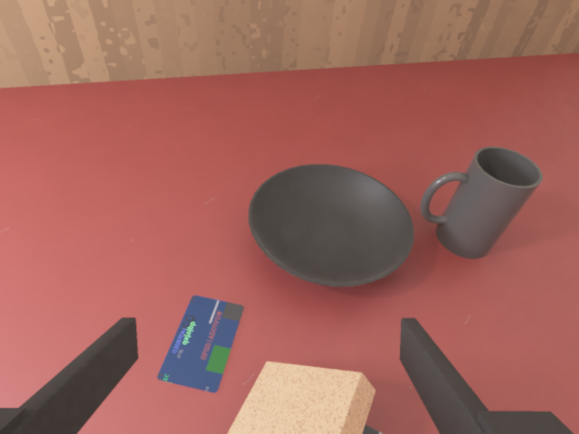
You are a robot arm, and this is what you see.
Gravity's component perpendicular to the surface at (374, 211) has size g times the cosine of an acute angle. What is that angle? 39 degrees
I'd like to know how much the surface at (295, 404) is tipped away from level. 41 degrees
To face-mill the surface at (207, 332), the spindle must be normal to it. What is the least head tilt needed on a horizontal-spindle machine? 90 degrees
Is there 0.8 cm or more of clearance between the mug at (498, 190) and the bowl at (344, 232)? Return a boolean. True
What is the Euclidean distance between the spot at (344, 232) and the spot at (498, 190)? 16.7 cm
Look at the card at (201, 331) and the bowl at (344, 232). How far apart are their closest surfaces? 5.3 cm
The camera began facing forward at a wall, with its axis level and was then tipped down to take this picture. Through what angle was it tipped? 46 degrees
